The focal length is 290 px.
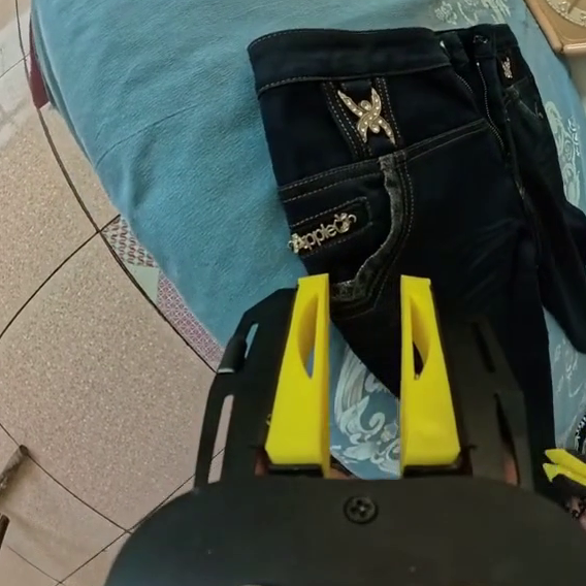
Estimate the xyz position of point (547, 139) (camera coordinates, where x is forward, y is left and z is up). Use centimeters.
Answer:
(40.3, -52.2, 33.8)

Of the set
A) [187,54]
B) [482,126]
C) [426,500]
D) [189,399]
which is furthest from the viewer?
[189,399]

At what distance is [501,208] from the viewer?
32.4cm

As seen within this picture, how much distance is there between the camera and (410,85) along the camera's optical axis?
0.795 ft

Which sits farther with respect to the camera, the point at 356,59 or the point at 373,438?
the point at 373,438

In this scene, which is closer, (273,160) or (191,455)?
(273,160)

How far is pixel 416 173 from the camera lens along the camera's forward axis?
266 mm

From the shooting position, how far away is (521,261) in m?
0.35

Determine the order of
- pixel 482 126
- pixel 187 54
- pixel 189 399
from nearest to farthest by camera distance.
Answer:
pixel 187 54 < pixel 482 126 < pixel 189 399

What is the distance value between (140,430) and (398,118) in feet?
3.92

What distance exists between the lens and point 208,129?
0.719ft

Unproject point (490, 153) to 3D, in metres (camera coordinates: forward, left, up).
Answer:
(0.295, -0.252, 0.189)

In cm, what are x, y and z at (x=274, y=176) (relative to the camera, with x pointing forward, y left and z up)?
(24.3, 1.8, 10.0)

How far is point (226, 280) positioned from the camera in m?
0.26

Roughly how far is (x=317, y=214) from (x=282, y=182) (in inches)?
1.59

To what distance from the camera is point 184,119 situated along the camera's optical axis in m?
0.21

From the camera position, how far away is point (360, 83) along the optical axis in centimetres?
22.9

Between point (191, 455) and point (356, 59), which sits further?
point (191, 455)

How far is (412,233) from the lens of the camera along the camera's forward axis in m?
0.28

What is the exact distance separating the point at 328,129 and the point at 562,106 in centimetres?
82.4

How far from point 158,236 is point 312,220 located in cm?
13.4

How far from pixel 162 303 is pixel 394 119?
88.9cm

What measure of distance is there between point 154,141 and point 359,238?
0.20 m
